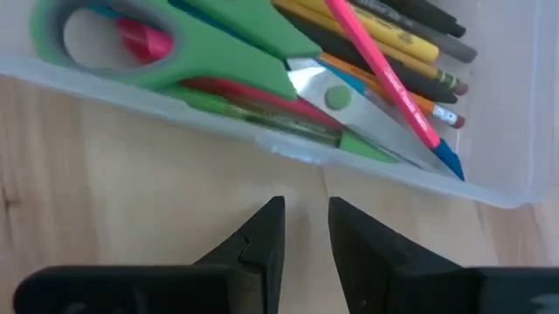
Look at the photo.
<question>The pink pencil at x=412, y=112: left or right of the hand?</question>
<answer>right</answer>
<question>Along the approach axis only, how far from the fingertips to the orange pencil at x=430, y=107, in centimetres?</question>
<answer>about 3.6cm</answer>
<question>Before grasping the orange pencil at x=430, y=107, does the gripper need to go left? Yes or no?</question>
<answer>no</answer>
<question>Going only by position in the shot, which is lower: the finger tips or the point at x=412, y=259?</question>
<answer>the point at x=412, y=259</answer>
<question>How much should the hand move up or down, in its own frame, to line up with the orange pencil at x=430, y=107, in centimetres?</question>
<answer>up by 3.2cm</answer>
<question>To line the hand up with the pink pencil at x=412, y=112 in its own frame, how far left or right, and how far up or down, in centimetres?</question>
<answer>right by 4.2cm, then up by 3.3cm</answer>
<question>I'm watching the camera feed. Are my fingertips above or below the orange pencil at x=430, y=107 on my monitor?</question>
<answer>below</answer>
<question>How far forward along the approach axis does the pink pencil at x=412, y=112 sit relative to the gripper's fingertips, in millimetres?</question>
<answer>about 16mm</answer>
